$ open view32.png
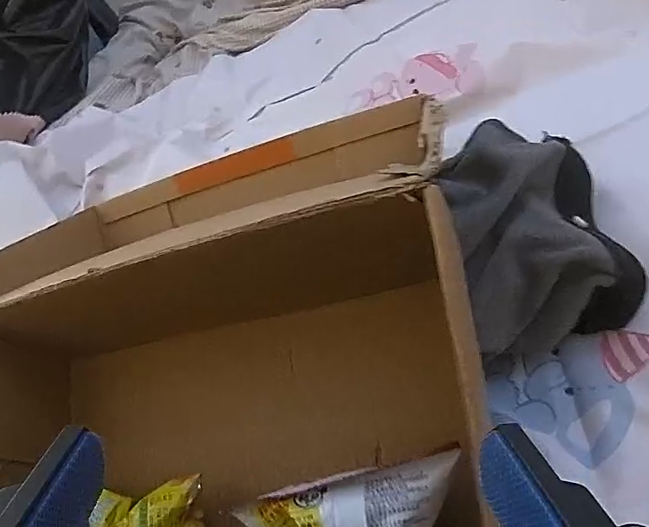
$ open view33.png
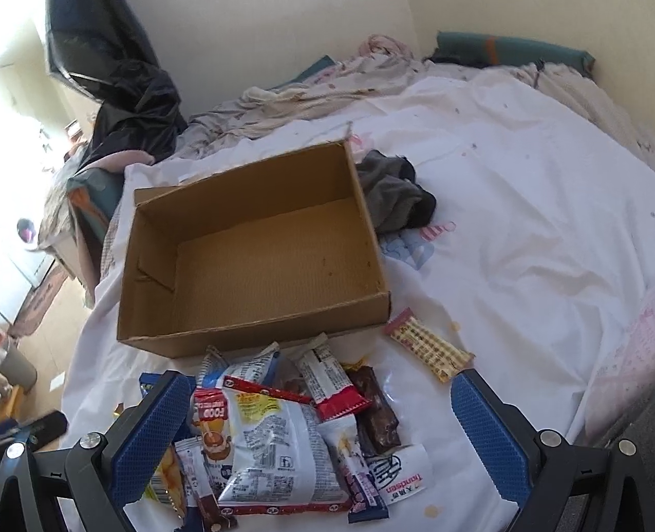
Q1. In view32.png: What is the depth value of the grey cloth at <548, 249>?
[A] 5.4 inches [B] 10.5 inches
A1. [B] 10.5 inches

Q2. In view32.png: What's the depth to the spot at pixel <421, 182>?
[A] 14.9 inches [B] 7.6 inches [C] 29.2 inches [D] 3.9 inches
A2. [B] 7.6 inches

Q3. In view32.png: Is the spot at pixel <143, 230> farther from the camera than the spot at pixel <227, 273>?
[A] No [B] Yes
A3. [B] Yes

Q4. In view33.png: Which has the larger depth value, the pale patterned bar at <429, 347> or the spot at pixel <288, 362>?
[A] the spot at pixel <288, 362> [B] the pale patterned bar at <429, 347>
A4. [A] the spot at pixel <288, 362>

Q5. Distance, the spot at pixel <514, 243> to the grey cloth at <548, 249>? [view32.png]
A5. 0.8 inches

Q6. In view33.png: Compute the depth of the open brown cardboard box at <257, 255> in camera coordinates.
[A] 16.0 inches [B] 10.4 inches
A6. [A] 16.0 inches

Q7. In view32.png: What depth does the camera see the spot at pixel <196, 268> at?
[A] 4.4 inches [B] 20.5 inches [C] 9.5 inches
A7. [C] 9.5 inches

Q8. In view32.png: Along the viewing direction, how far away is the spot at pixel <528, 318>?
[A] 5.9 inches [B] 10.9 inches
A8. [B] 10.9 inches

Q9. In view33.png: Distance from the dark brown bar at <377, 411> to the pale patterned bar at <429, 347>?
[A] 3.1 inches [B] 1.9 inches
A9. [A] 3.1 inches

